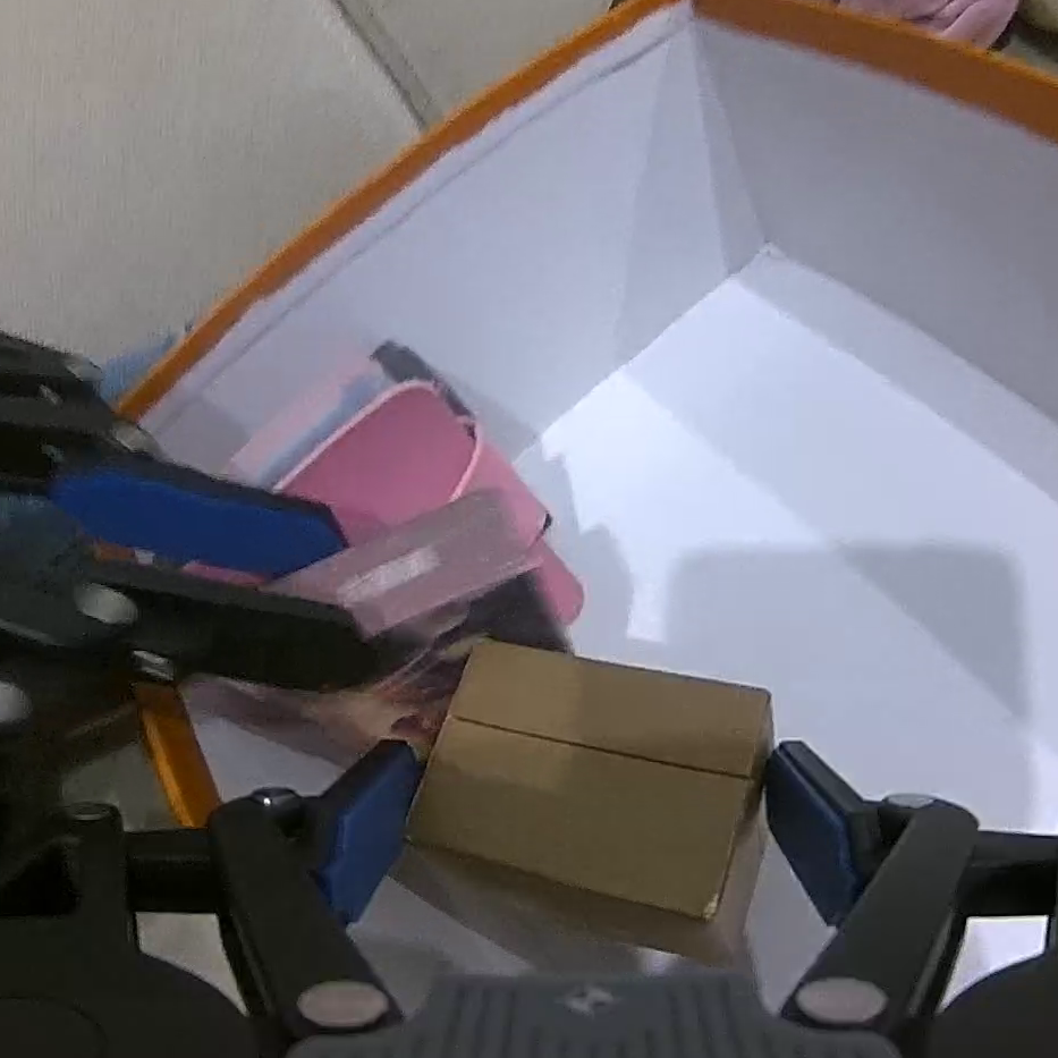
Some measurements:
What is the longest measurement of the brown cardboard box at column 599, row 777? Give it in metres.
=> 0.052 metres
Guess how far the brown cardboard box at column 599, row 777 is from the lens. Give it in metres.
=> 0.129 metres
